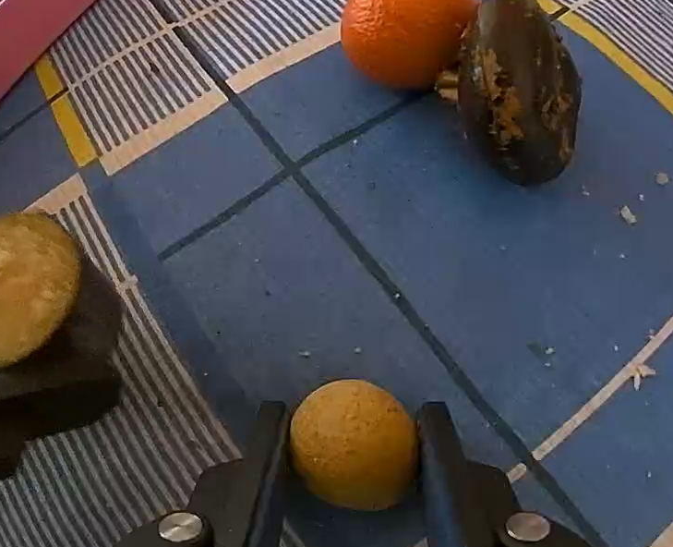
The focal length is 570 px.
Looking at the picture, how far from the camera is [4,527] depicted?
117 mm

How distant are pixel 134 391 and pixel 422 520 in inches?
2.92

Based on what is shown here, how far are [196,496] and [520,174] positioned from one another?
102 mm

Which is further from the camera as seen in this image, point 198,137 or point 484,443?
point 198,137

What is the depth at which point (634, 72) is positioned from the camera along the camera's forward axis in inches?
6.17

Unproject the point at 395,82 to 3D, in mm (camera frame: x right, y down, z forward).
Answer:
(16, -52, 149)

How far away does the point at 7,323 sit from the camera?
0.092m

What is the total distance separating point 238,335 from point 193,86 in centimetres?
8.3

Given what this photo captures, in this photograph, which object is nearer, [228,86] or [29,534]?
[29,534]

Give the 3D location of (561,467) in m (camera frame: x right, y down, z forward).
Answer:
(0.051, 0.044, 0.116)

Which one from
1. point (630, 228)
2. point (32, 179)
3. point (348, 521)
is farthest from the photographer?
point (32, 179)

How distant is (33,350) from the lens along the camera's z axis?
0.296 feet

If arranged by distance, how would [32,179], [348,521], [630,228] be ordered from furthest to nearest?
1. [32,179]
2. [630,228]
3. [348,521]

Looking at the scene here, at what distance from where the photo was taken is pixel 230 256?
0.143m

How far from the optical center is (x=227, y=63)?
170 mm

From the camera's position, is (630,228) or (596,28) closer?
(630,228)

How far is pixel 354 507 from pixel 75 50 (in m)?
0.177

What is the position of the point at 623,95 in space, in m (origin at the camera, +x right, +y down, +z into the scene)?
(0.089, -0.055, 0.154)

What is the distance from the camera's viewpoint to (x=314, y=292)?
0.138 meters

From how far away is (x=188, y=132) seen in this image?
0.160 metres

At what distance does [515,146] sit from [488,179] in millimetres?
24

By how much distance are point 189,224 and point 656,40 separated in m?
0.165

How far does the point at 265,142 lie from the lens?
0.512ft
